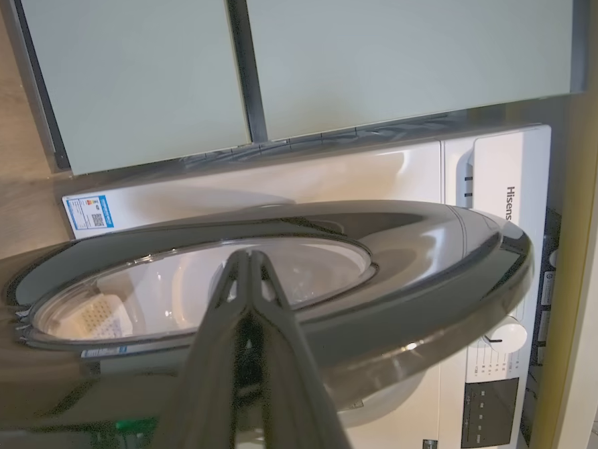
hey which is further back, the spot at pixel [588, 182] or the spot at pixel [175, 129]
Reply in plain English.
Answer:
Between the spot at pixel [588, 182] and the spot at pixel [175, 129], the one lying at greater depth is the spot at pixel [175, 129].
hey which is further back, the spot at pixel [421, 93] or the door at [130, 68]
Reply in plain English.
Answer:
Between the spot at pixel [421, 93] and the door at [130, 68], the one lying at greater depth is the door at [130, 68].
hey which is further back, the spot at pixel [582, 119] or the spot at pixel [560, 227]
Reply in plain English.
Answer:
Between the spot at pixel [582, 119] and the spot at pixel [560, 227], the one lying at greater depth is the spot at pixel [560, 227].
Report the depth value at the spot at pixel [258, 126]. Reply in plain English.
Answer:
The spot at pixel [258, 126] lies at roughly 478 mm from the camera.
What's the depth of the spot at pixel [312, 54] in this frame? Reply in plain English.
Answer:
The camera is separated from the spot at pixel [312, 54] by 435 mm.
